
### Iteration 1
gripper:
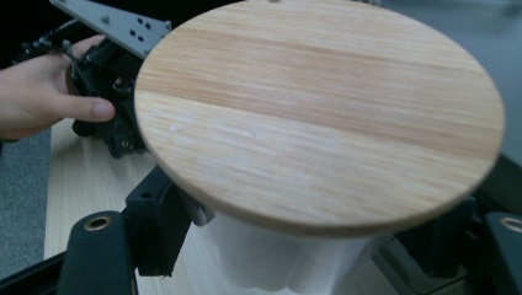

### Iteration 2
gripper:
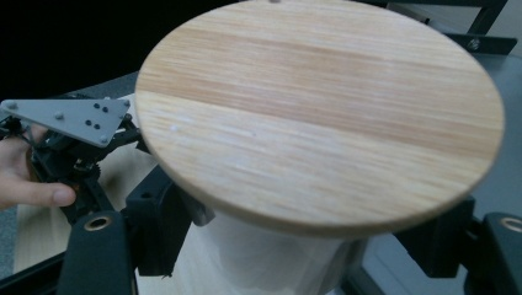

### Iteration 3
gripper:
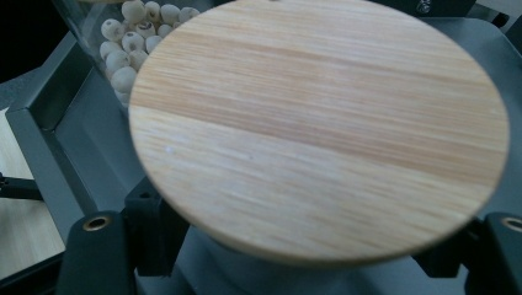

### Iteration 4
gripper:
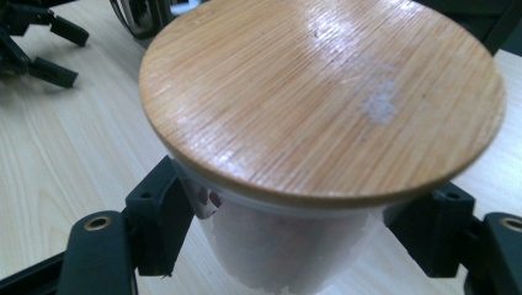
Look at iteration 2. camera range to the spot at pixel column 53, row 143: 21 centimetres
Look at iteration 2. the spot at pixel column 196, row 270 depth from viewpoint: 25 centimetres
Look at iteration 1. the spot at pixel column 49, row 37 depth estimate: 22 centimetres
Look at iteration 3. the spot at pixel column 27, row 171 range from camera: 30 centimetres
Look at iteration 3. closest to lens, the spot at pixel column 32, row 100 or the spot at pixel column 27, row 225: the spot at pixel column 32, row 100
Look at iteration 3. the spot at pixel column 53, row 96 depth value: 16 centimetres
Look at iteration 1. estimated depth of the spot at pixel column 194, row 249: 21 centimetres
